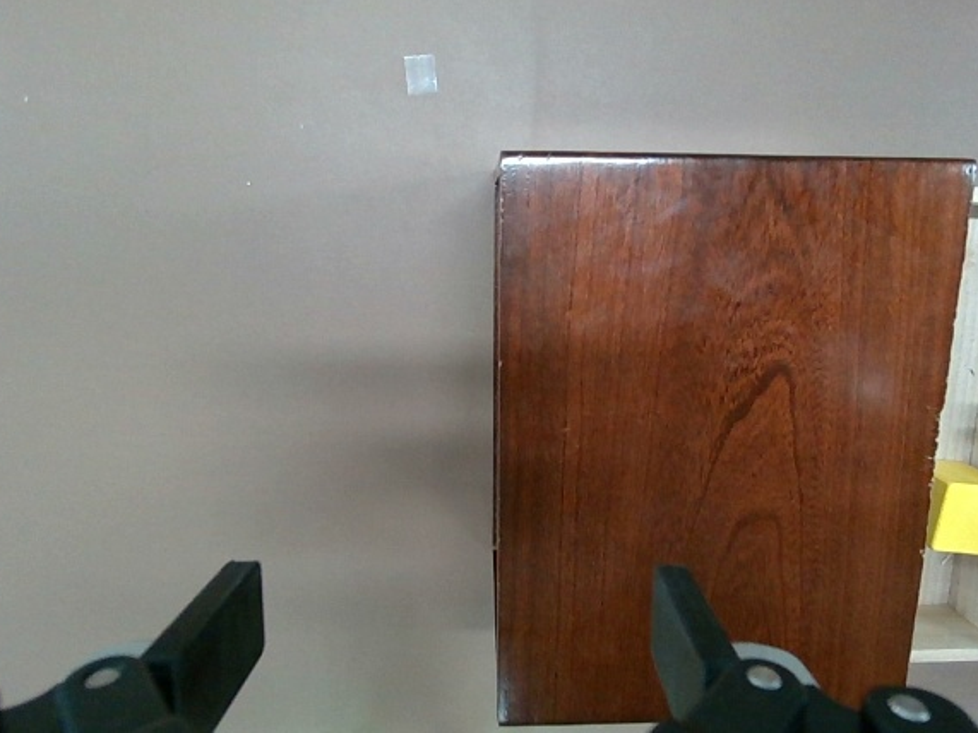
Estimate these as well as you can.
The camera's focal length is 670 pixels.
distance from fingertips to the box at (718, 427) = 9.8 in
